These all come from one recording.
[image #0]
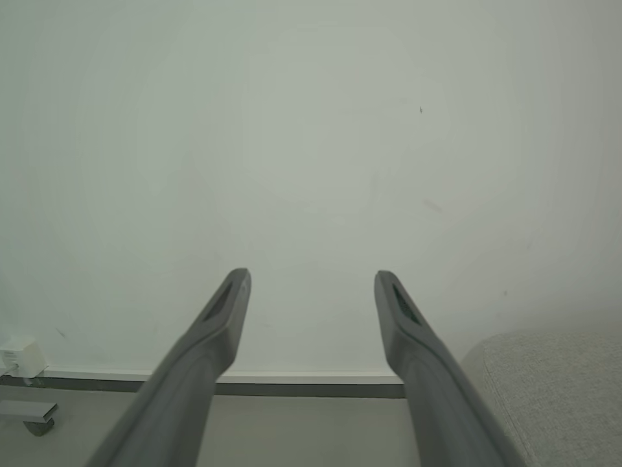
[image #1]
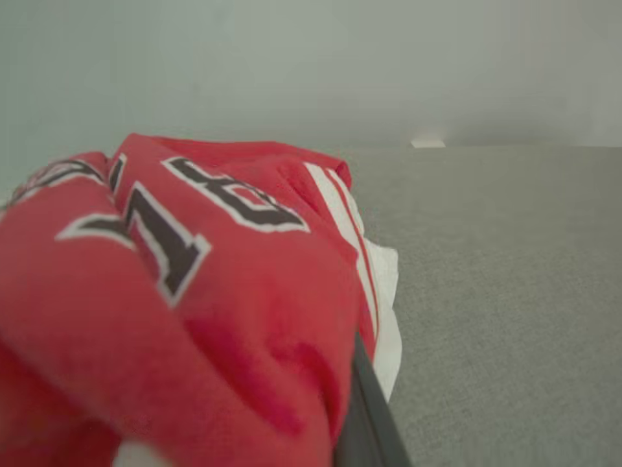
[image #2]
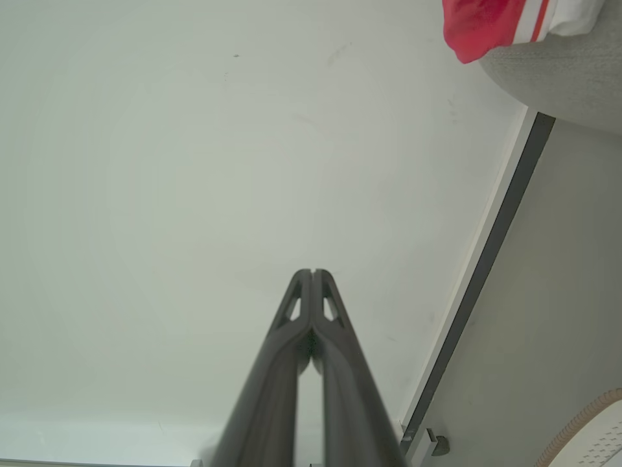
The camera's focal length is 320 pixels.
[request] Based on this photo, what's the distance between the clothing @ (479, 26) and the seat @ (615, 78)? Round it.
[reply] 9 cm.
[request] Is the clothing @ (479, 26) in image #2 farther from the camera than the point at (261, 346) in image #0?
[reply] No.
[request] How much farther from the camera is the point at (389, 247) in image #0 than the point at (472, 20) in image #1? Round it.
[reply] 20 cm.
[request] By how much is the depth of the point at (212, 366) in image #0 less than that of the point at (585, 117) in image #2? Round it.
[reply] 17 cm.
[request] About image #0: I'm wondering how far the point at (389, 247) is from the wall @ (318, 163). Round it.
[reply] 20 cm.
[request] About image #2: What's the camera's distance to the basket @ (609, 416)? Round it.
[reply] 32 cm.
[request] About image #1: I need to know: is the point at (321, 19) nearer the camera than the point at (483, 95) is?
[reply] Yes.
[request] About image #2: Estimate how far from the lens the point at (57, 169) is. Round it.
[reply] 58 cm.
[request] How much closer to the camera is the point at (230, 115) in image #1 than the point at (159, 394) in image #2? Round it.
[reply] 45 cm.
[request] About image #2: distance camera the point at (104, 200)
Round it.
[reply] 62 cm.
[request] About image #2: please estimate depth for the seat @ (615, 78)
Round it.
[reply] 18 cm.
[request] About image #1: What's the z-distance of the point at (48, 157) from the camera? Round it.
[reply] 41 cm.
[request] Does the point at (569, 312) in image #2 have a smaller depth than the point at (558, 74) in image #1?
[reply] No.
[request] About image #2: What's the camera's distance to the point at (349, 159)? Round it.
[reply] 60 cm.
